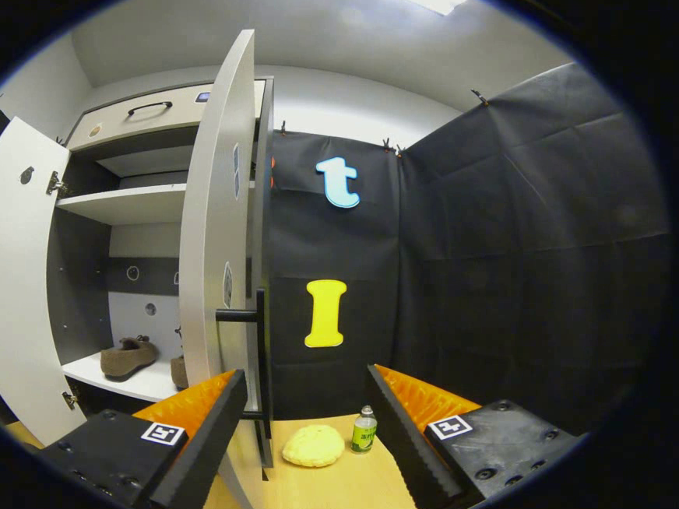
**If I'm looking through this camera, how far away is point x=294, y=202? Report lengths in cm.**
96.5cm

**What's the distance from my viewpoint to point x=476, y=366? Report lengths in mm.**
629mm

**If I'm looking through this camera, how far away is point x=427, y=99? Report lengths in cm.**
196.8cm

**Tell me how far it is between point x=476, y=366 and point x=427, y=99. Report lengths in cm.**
261.0cm

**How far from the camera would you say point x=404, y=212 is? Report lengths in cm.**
104.3cm

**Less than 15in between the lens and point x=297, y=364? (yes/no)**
no

